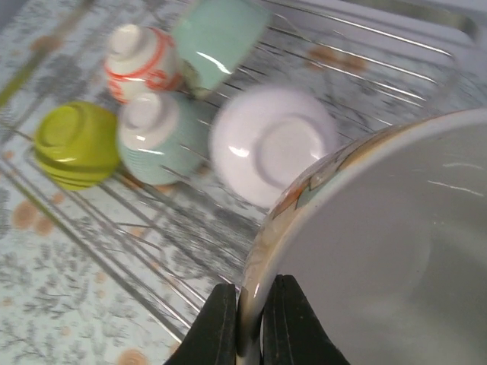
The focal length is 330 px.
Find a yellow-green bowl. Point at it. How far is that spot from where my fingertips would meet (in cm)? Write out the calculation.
Where the fingertips would meet: pixel (246, 301), depth ≈ 9.5 cm
Yellow-green bowl: pixel (75, 151), depth ≈ 35.4 cm
Ahead = object depth − fingertip depth = 35.4 − 9.5 = 25.9 cm
Right of the fingertips ≈ -18.0 cm
Down from the fingertips ≈ -7.1 cm
Total distance = √(ahead² + right² + down²) = √(25.9² + (-18.0)² + (-7.1)²) = 32.3 cm
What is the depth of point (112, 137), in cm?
37.4
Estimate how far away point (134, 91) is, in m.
0.388
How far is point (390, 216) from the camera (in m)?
0.137
